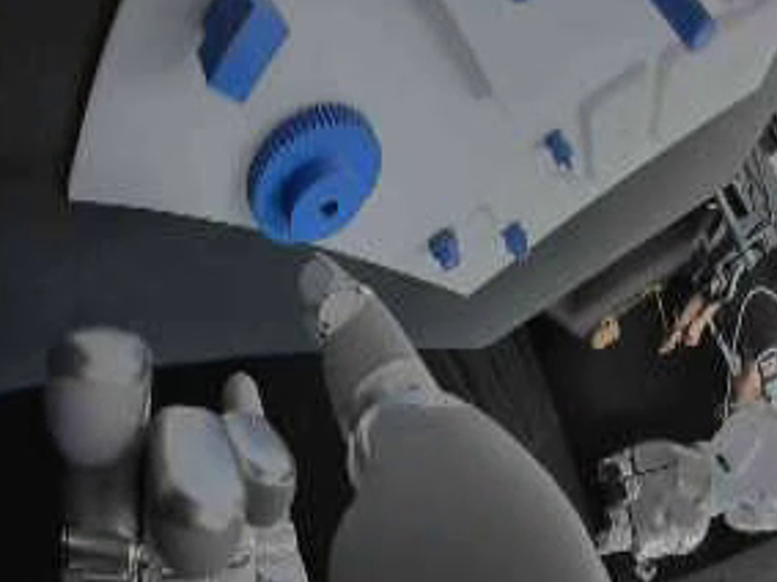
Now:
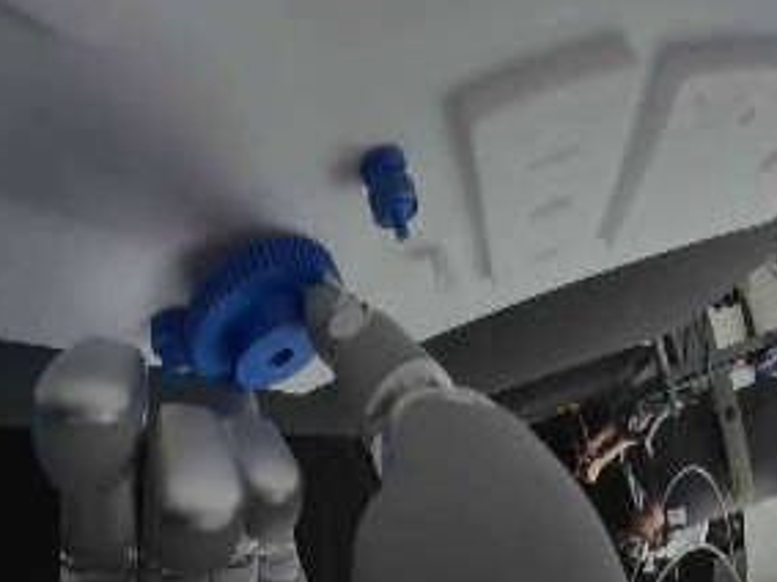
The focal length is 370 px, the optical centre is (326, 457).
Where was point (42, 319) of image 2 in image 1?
[381, 239]
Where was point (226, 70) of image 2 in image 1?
[515, 113]
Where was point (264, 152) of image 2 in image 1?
[514, 141]
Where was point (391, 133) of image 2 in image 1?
[558, 124]
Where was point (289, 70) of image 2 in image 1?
[533, 110]
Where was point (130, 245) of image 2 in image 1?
[448, 189]
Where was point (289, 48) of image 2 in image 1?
[535, 103]
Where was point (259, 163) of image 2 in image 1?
[511, 146]
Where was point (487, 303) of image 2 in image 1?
[588, 196]
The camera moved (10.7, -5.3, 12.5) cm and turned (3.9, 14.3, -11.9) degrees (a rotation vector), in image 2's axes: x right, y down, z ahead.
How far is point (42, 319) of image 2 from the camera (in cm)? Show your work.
Same point in image 1: (381, 239)
Lens distortion: too large to triangulate
Depth ≈ 11.2 cm
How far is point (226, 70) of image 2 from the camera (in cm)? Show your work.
Same point in image 1: (515, 113)
Lens distortion: too large to triangulate
Depth ≈ 5.8 cm
